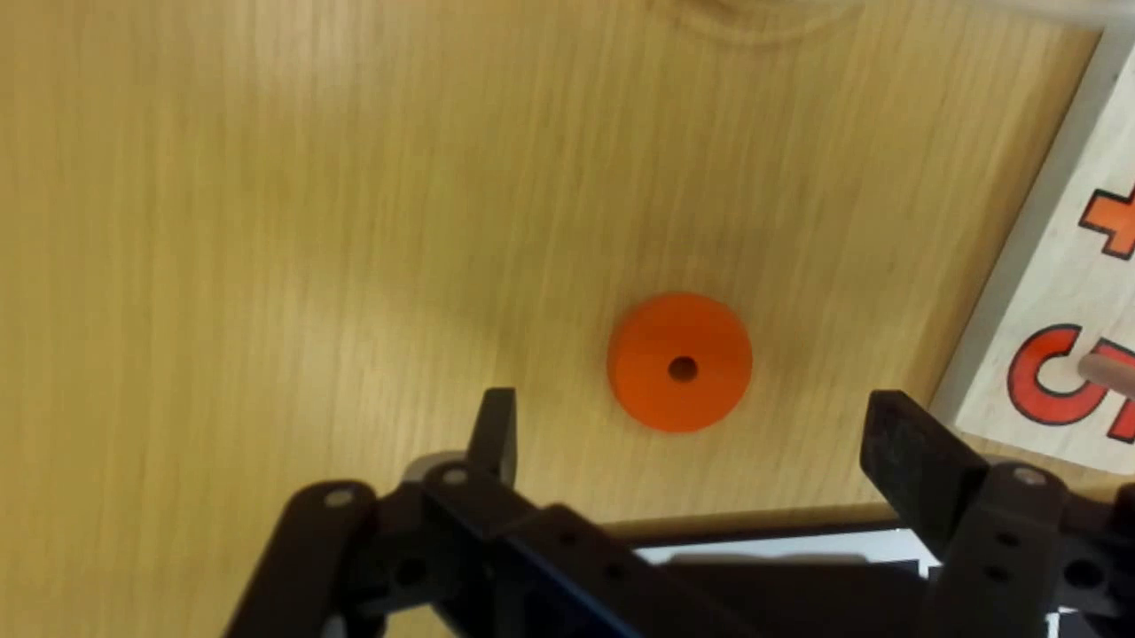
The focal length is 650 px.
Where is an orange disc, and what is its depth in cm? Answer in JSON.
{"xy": [679, 355], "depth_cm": 16.4}
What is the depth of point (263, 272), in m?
0.165
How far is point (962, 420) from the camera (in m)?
0.168
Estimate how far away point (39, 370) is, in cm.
17.1
